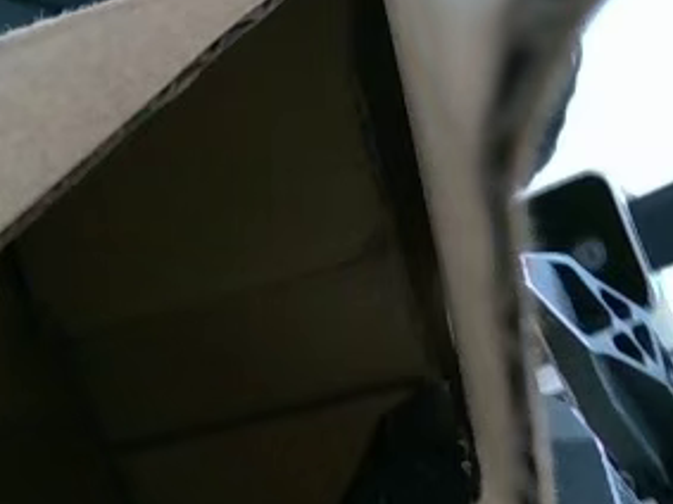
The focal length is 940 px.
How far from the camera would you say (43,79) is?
61mm

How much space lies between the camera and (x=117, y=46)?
0.061 m

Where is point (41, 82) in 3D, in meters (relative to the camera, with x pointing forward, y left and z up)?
(0.061, 0.019, 0.011)

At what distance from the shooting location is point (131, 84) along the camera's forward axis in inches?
2.36

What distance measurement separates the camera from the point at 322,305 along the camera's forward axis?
120 mm

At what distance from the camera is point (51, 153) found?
0.194 feet

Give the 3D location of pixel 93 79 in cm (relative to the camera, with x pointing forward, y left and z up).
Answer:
(6.1, 1.5, 1.1)

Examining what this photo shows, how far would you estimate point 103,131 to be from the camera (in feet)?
0.194

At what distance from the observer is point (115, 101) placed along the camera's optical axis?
60 mm

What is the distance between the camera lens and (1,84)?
0.202ft

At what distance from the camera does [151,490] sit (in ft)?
0.454
